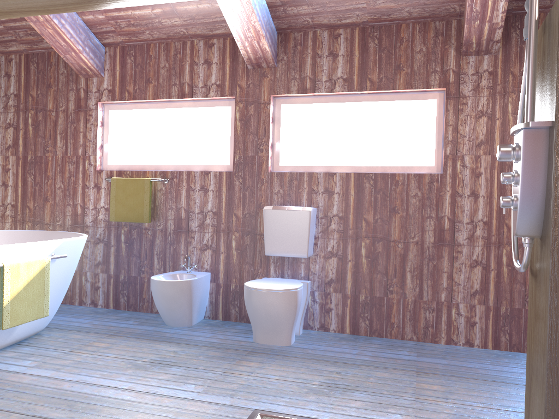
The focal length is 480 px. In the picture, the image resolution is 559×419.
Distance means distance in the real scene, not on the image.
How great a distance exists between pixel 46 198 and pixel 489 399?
3.78 meters

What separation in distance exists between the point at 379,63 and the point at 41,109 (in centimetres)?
296

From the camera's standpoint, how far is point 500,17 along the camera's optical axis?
9.56ft

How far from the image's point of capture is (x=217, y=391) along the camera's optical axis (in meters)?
2.36

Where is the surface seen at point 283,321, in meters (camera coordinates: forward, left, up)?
(3.08, -0.02, -0.71)

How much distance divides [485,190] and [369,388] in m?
1.58

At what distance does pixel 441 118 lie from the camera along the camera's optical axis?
11.0 ft

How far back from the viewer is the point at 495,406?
227 cm

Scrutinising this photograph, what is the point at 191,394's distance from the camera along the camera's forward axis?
91.1 inches

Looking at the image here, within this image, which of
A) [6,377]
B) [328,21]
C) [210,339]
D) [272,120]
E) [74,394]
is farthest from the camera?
[272,120]

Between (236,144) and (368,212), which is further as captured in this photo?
(236,144)

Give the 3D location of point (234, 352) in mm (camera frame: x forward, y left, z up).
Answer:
(2987, 278, -881)

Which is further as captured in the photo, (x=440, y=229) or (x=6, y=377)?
(x=440, y=229)

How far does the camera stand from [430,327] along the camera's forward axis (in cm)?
332

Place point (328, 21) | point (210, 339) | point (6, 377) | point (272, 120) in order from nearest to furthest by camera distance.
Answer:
1. point (6, 377)
2. point (210, 339)
3. point (328, 21)
4. point (272, 120)

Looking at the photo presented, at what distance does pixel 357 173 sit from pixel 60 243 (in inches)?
80.7

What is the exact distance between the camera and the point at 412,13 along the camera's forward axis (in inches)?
129

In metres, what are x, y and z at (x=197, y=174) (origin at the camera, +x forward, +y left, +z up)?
(3.85, 0.65, 0.28)

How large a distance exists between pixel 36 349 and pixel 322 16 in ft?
9.44

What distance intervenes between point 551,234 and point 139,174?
334cm

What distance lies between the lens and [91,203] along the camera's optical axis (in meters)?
4.14

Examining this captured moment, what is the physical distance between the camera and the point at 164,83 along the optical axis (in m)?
3.93
